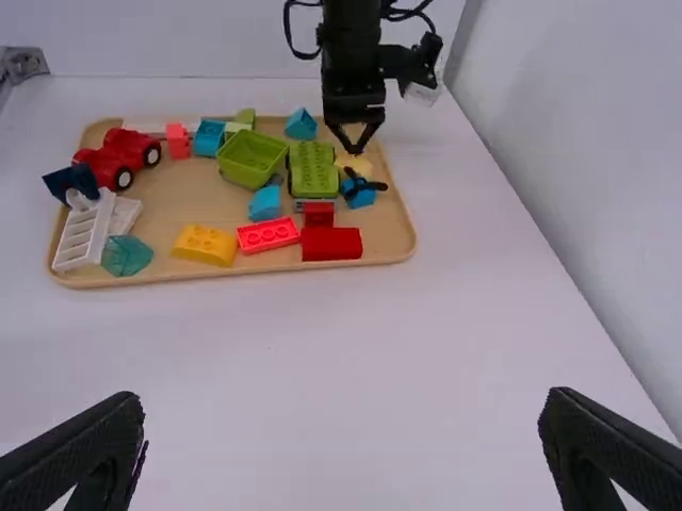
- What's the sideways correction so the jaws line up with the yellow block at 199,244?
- That's 145 mm left.
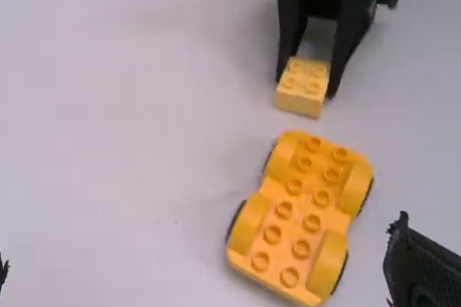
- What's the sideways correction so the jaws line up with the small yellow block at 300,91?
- That's 75 mm right.
